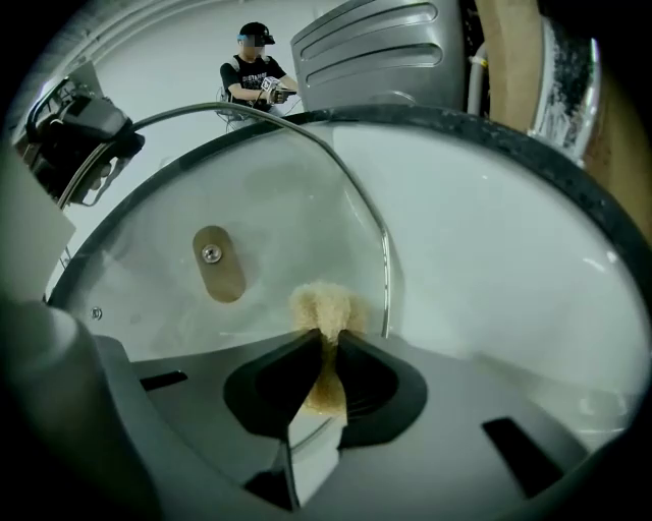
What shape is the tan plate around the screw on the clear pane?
It is an elongated oval with rounded ends.
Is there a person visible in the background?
Yes, a person is visible near the top of the photo.
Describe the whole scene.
A gripper holds a tan, spongy object against a clear round lid or pane with a metal rim, over a large white surface with a dark edge. In the background, a person in a black shirt and headgear is near a pale wall. Metal and tan parts are visible along the top right.
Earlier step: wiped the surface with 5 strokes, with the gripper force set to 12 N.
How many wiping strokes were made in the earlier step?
5 strokes were made in the earlier step.
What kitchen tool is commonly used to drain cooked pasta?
A colander.
I'm trying to tell which is farther from the camera, point (281, 146) or point (324, 315). Tell me briefly.
Point (281, 146) is more distant.
5 centimetres — is the tan scrub sponge seen at (323, 308) closer than that to the camera? Reply YES or NO.
NO
